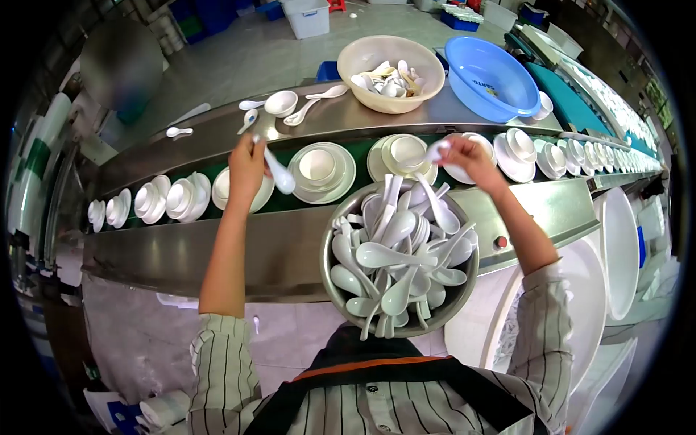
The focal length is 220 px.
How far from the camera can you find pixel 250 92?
1.739 m

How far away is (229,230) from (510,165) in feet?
2.204

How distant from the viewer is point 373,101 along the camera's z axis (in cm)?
49.0

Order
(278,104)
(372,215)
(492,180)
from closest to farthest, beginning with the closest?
1. (492,180)
2. (372,215)
3. (278,104)

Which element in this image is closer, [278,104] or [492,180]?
[492,180]

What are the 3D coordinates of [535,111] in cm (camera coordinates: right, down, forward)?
(56.3, -27.8, 43.6)

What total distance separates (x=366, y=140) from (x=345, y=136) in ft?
0.179

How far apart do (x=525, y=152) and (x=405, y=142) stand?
0.346 meters

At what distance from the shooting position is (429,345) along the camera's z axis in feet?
3.552

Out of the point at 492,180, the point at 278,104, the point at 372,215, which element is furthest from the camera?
the point at 278,104

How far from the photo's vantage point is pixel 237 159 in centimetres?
30.3

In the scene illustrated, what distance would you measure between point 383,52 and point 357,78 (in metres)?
0.127

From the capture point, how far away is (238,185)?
0.298m

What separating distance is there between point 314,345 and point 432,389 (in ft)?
3.625

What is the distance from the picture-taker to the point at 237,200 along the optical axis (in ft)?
0.964

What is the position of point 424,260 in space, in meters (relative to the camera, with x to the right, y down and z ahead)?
(0.114, 0.080, 0.302)

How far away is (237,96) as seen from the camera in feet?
5.681

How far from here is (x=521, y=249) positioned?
0.918 ft

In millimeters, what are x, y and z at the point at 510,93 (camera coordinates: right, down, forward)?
(549, -373, 521)

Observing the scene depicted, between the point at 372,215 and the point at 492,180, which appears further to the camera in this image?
the point at 372,215

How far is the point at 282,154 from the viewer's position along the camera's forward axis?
0.562 metres

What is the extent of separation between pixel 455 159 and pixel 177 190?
0.631 m
